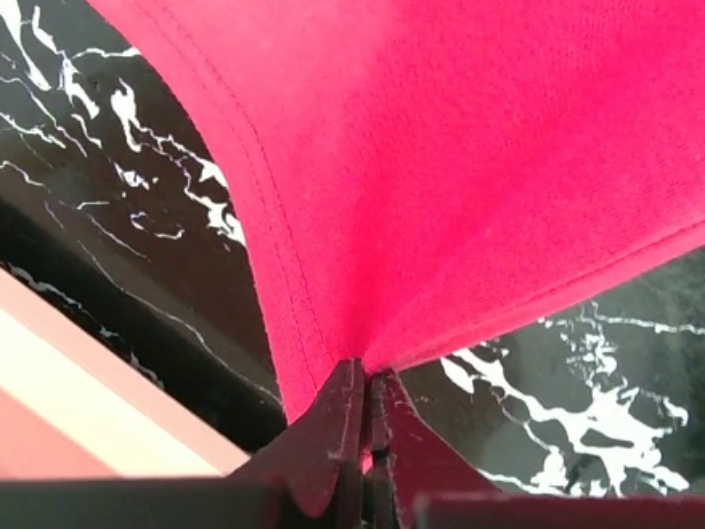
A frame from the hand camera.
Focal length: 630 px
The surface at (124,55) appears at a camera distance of 20.1 cm.
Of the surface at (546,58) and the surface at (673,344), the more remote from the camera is the surface at (673,344).
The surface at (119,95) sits 21.0 cm from the camera.
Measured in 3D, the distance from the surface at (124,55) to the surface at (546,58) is 13.1 cm.
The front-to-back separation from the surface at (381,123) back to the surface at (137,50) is 3.1 cm.
